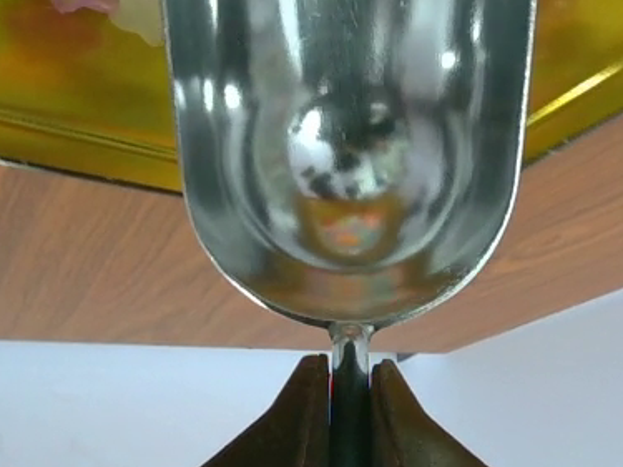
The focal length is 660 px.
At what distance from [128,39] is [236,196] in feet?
0.292

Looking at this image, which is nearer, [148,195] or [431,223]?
[431,223]

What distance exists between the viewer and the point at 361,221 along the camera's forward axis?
109 mm

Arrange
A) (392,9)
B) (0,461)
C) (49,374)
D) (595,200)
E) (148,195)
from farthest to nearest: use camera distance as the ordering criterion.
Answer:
(49,374) > (0,461) > (595,200) > (148,195) > (392,9)

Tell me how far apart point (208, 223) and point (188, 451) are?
47.4cm

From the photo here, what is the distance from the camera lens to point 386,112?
10.3 centimetres

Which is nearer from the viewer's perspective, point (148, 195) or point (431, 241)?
point (431, 241)

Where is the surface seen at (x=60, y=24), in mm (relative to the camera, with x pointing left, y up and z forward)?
(61, 51, 168)

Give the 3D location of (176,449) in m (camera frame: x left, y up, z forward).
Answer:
(0.111, -0.178, 0.534)

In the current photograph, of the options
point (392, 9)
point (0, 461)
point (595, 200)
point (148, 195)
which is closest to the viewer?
point (392, 9)

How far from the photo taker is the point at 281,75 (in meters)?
0.100

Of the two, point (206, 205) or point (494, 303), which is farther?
point (494, 303)

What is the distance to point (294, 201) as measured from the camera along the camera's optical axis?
0.350ft

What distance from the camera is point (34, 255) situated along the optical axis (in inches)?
12.44

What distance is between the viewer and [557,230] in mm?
363

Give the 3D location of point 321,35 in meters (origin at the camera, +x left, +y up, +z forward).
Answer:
(-0.002, 0.029, 0.098)

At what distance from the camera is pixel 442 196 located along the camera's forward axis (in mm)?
110

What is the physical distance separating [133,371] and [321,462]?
487 mm

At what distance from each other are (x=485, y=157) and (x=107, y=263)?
0.862 ft

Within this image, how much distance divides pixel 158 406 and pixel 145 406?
11mm

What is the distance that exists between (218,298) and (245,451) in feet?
1.061

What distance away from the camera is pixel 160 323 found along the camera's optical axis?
0.442 metres

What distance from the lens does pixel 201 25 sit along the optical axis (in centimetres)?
9.8
